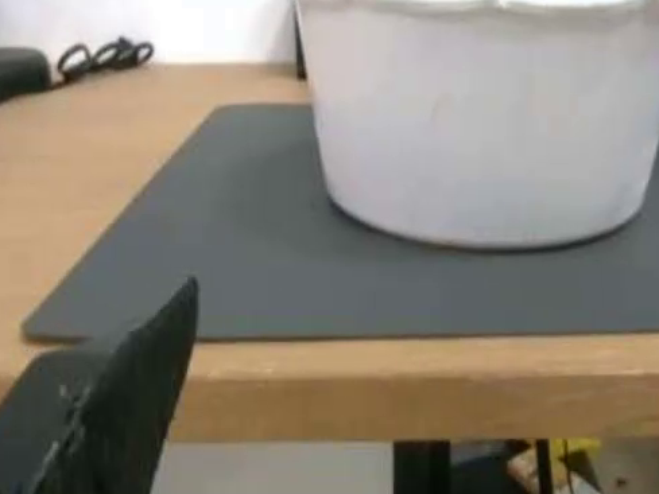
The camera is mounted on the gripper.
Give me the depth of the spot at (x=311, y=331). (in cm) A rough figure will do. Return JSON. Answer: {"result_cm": 29}
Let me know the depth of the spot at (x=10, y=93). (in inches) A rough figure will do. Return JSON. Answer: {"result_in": 29}
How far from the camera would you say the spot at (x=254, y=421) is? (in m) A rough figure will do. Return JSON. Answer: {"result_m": 0.28}
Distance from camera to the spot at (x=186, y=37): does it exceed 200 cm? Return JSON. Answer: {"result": false}
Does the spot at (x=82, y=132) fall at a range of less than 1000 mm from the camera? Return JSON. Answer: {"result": true}
